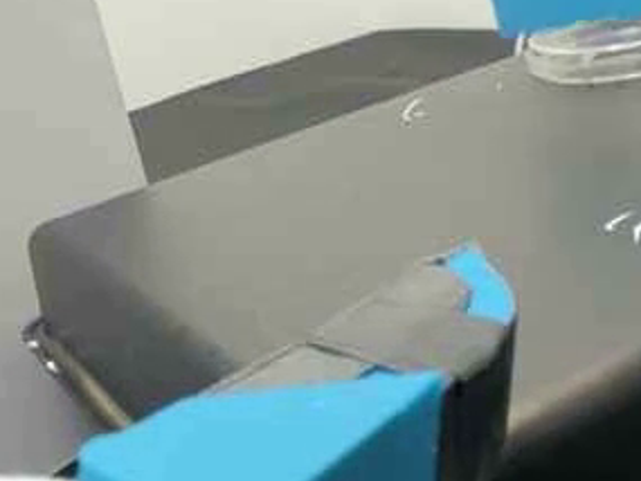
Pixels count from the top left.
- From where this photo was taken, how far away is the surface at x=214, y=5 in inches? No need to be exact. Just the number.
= 33
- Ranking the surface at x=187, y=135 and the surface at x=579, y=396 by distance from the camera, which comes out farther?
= surface at x=187, y=135
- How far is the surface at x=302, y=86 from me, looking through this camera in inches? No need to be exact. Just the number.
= 31
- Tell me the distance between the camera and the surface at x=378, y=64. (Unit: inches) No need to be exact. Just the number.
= 31
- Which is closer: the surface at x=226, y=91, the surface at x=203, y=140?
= surface at x=203, y=140
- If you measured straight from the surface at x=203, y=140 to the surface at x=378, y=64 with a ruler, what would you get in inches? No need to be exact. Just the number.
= 7
